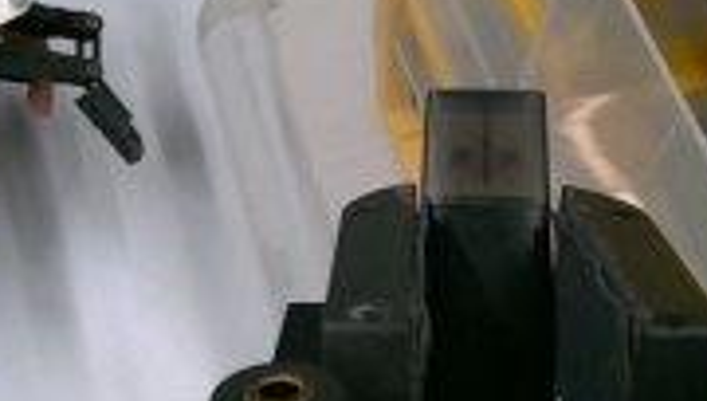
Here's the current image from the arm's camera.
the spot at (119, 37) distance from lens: 51.5 centimetres.
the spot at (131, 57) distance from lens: 50.9 centimetres.
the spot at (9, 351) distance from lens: 43.4 centimetres.
